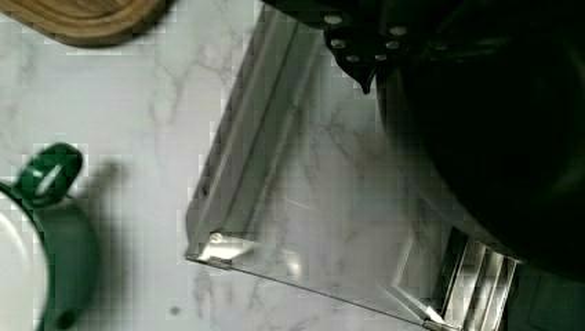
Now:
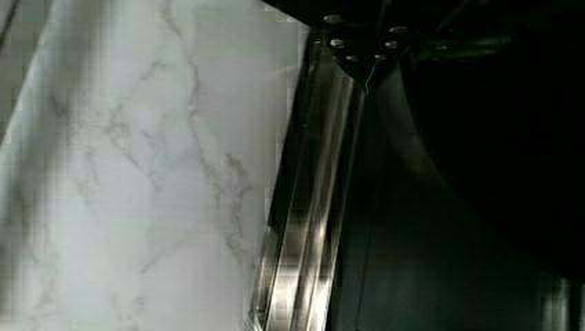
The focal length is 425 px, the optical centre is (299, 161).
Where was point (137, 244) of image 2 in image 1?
[343, 219]
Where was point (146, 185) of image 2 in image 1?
[353, 174]
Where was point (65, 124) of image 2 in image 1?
[299, 122]
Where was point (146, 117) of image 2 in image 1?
[357, 120]
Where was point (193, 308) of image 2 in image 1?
[382, 276]
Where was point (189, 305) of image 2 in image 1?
[379, 273]
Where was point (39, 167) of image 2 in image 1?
[280, 153]
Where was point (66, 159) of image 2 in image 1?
[299, 148]
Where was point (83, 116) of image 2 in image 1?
[312, 117]
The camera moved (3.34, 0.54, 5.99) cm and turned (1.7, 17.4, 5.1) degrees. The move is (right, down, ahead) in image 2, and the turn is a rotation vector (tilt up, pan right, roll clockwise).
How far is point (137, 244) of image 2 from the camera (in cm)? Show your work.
Same point in image 1: (343, 219)
Lens distortion: small
Corrected for the turn = (343, 219) rotated by (-1.7, -17.4, -5.1) degrees = (218, 234)
Shift in x = 218 − 137 = 81 px
Pixels from centre = 218 − 299 = -81 px
Depth = (focal length × move right − pixels from centre × move ahead) ÷ shift = (425 × 3.34 − (-81) × 5.99) ÷ 81 = (1419.5 − (-485.19)) ÷ 81 = 1904.69 ÷ 81 = 23.5 cm
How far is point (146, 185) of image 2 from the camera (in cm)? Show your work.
Same point in image 1: (353, 174)
Lens distortion: small
Corrected for the turn = (353, 174) rotated by (-1.7, -17.4, -5.1) degrees = (225, 188)
Shift in x = 225 − 146 = 79 px
Pixels from centre = 225 − 299 = -74 px
Depth = (focal length × move right − pixels from centre × move ahead) ÷ shift = (425 × 3.34 − (-74) × 5.99) ÷ 79 = (1419.5 − (-443.26)) ÷ 79 = 1862.76 ÷ 79 = 23.6 cm
